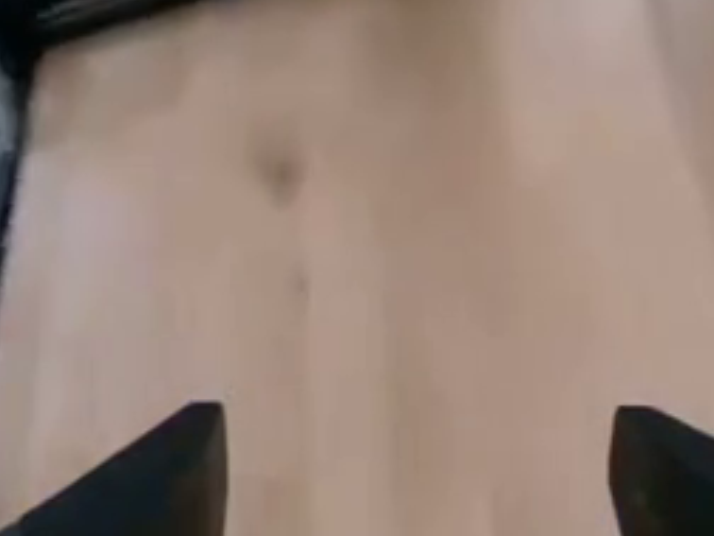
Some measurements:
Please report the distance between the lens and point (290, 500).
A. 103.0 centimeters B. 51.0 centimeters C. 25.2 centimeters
B
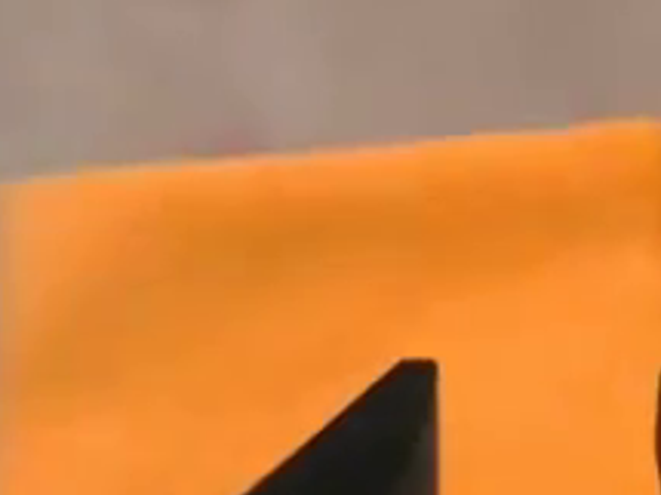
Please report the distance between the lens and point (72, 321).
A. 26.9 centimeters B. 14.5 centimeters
A
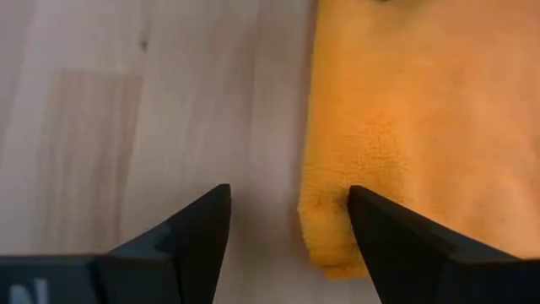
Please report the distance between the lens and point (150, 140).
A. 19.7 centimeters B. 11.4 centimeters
B
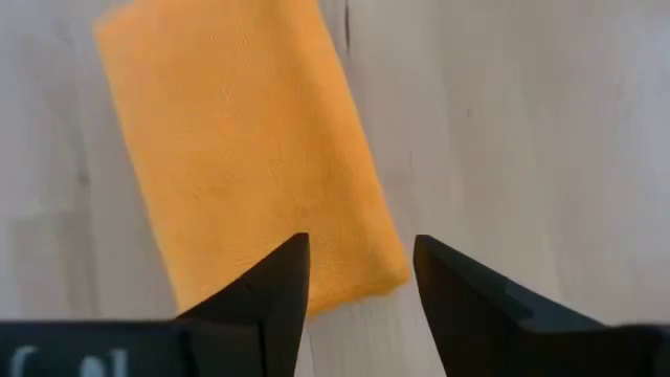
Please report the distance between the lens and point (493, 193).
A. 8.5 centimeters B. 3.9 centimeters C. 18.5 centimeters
C
